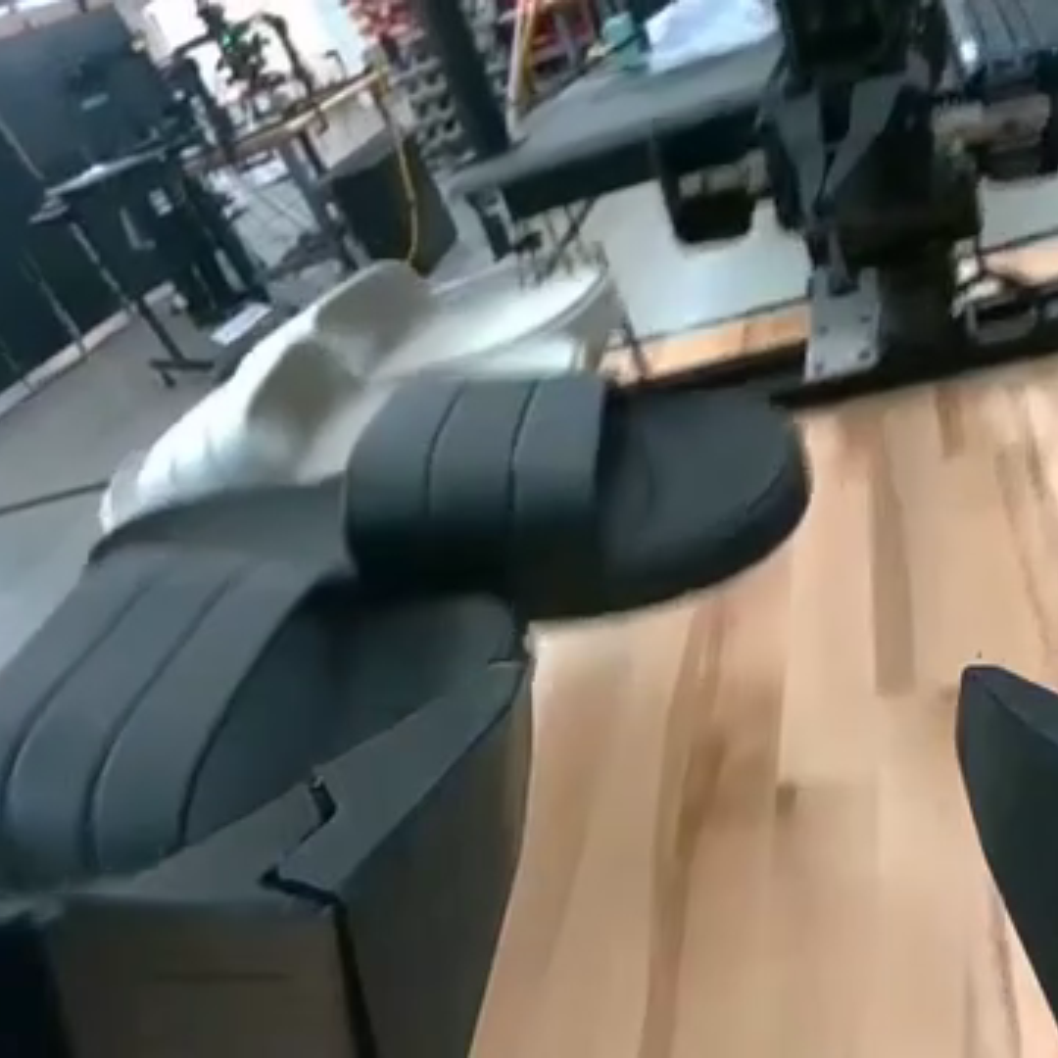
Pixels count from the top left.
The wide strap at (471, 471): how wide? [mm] The wide strap at (471, 471): about 81 mm.
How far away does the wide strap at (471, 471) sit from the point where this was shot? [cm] Depth: 29.8 cm.
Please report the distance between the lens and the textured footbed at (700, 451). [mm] 327 mm.
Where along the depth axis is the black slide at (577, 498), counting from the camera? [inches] Estimated at 11.5 in.
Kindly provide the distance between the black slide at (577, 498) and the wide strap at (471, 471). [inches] It's about 1.4 in.
